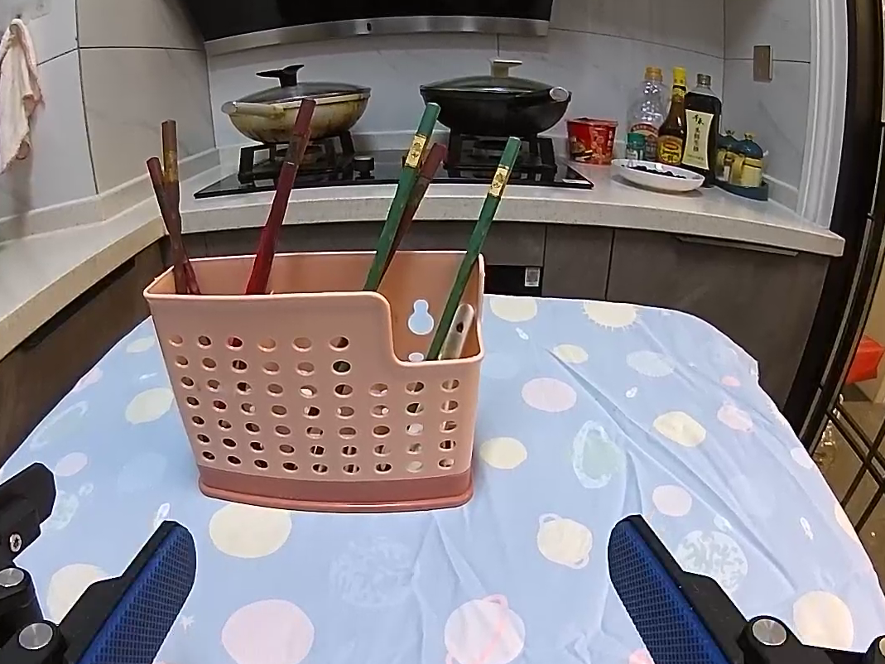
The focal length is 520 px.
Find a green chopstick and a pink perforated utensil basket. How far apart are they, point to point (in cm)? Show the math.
Green chopstick: pixel (512, 146), depth ≈ 27.3 cm
Pink perforated utensil basket: pixel (305, 404), depth ≈ 27.9 cm
Offset across the image ≈ 19.0 cm
Depth offset = 27.9 - 27.3 = 0.6 cm
Straight-line distance = √(offset across the image² + depth offset²) = √(19.0² + 0.6²) = 19.0 cm
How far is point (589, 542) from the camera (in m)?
0.29
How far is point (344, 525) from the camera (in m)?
0.31
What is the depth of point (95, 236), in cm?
74.1
